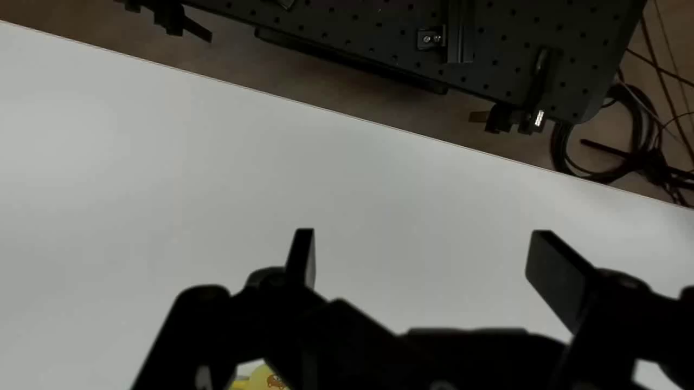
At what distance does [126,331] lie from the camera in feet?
2.05

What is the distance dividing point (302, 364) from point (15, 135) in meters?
0.66

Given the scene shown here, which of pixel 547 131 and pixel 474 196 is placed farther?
pixel 547 131

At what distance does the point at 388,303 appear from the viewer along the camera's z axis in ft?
2.00

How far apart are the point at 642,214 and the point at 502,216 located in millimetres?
200

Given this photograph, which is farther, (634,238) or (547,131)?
(547,131)

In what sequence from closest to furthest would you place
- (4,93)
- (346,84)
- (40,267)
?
(4,93) → (40,267) → (346,84)

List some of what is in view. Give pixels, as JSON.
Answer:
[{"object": "mug", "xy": [264, 378]}]

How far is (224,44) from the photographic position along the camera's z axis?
4.318 feet

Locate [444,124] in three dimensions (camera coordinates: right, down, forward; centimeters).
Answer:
(32.7, -24.6, 135.8)

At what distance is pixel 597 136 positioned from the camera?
1.35 m

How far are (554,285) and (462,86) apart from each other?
41.9 cm

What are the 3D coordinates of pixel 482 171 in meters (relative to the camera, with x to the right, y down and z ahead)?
(0.188, -0.036, 0.560)

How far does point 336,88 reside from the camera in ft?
4.39

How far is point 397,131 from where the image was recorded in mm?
550

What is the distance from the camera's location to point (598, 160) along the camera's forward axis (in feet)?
4.47

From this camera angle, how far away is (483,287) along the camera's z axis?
601 millimetres

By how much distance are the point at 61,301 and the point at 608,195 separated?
0.83m
